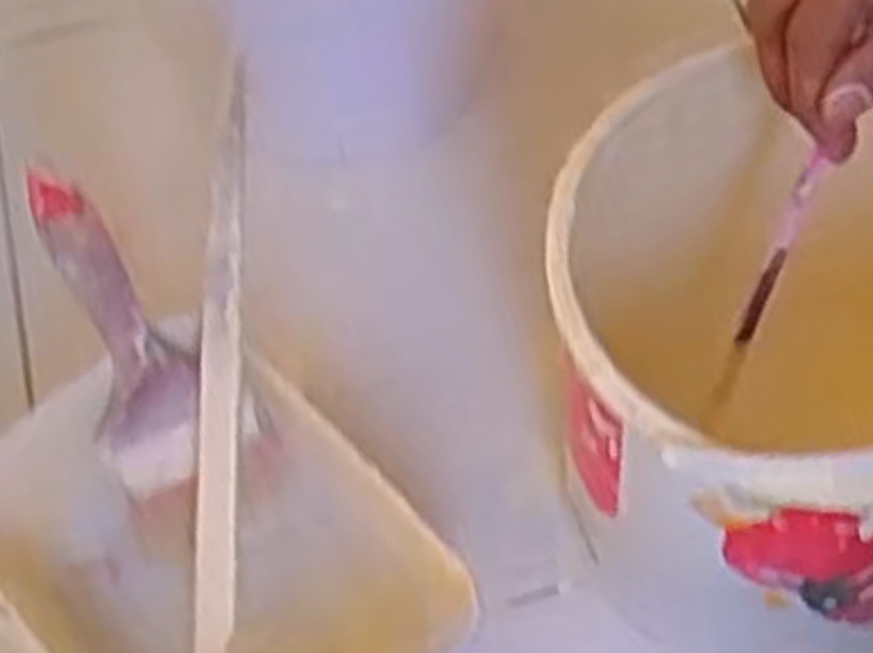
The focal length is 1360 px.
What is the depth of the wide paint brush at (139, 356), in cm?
54.2
